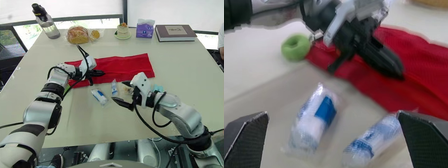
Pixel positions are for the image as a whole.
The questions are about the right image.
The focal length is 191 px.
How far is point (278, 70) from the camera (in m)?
0.334
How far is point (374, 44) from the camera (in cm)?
25.4
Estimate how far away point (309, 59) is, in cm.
34.2
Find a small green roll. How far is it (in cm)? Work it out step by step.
Pixel: (295, 45)
Endpoints: (287, 60), (304, 34)
Size in the image = √((304 − 287)² + (60 − 34)²) = 31 px
True size ≈ 6.0 cm
Depth = focal length × true size / size in the image = 191 × 6.0 / 31 = 37.0 cm
